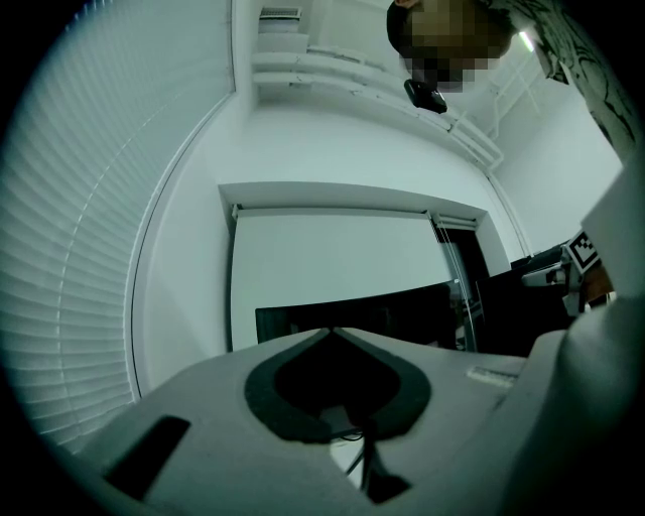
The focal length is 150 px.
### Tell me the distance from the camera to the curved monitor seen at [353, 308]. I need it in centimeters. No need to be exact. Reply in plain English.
Depth: 33 centimetres.

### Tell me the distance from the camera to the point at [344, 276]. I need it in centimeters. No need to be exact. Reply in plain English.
Depth: 70 centimetres.

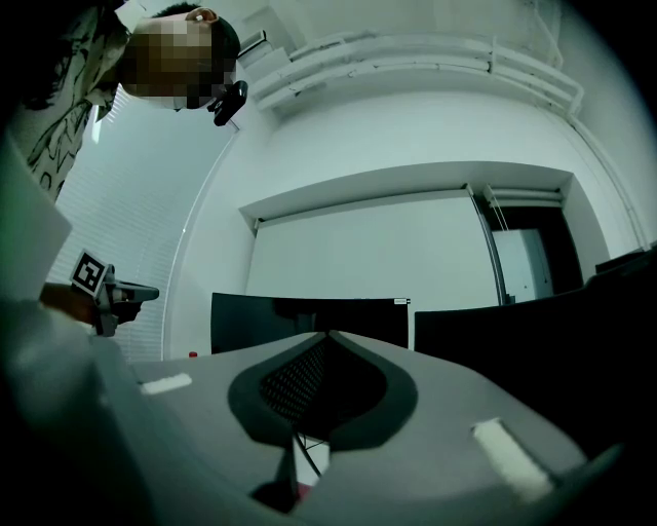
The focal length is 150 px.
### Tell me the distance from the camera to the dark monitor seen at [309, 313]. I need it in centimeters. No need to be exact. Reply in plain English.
Depth: 33 centimetres.

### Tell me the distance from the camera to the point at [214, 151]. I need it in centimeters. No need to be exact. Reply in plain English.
Depth: 72 centimetres.

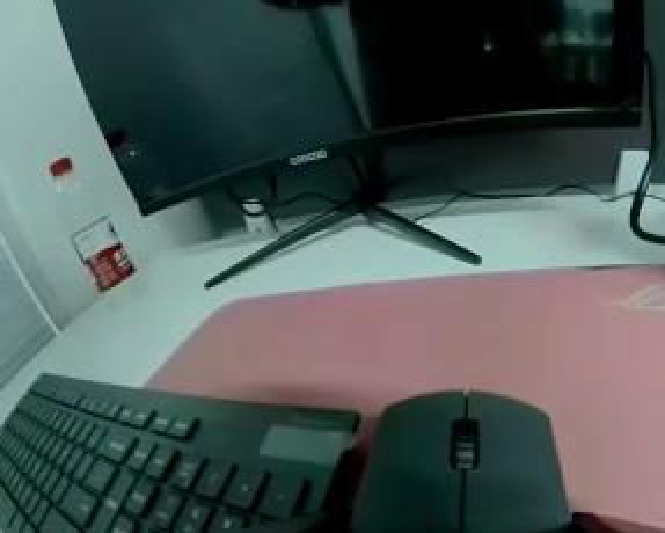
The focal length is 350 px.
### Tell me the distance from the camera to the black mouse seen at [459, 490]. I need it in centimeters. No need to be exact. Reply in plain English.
Depth: 8 centimetres.

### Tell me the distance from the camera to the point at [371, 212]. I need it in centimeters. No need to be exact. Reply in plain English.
Depth: 43 centimetres.

